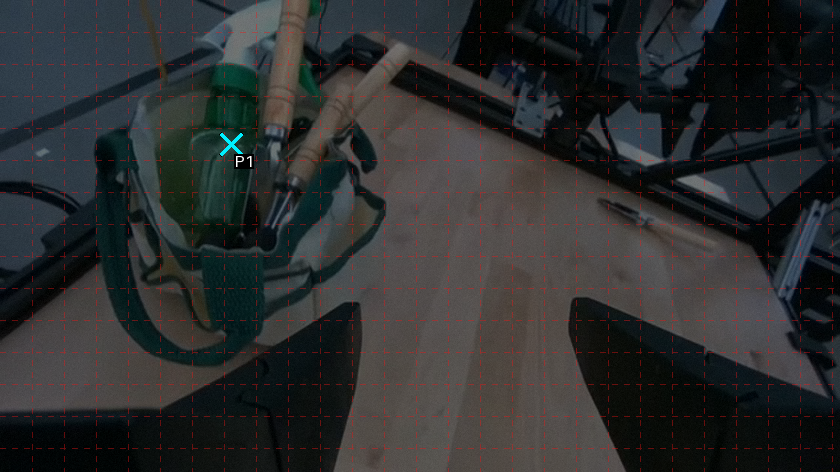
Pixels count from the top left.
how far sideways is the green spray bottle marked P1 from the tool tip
5.3 inches left
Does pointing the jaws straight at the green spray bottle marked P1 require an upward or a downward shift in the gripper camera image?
Up
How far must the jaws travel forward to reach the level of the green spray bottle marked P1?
7.0 inches
